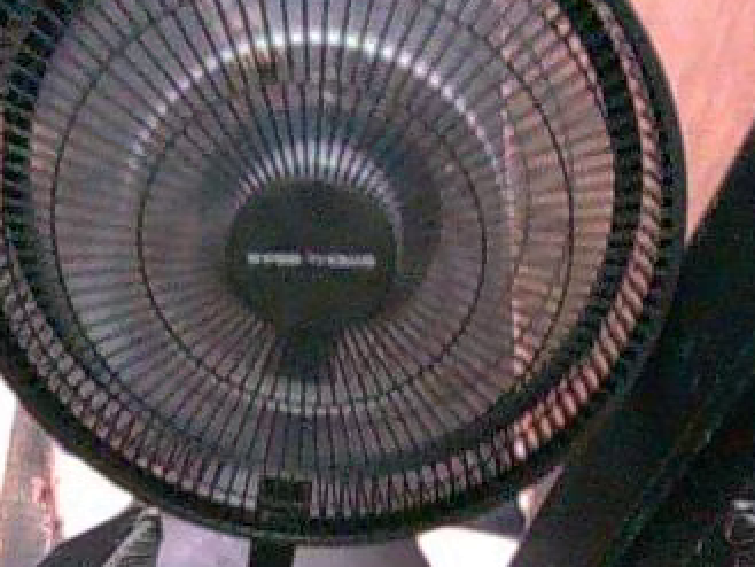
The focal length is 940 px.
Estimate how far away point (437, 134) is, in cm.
42.0
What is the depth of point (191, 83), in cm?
40.8
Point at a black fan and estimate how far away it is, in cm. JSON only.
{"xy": [315, 182], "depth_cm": 42.5}
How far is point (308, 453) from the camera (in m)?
0.512
